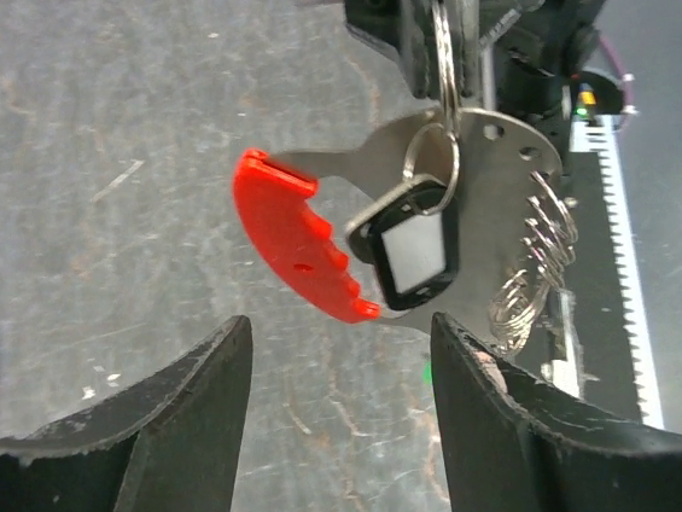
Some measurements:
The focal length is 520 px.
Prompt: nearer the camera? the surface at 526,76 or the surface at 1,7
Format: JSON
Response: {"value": "surface at 526,76"}

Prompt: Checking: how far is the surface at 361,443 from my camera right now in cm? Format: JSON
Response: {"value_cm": 42.0}

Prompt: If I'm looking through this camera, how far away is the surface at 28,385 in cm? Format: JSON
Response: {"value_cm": 47.2}

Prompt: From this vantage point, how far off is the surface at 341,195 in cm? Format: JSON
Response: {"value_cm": 53.1}

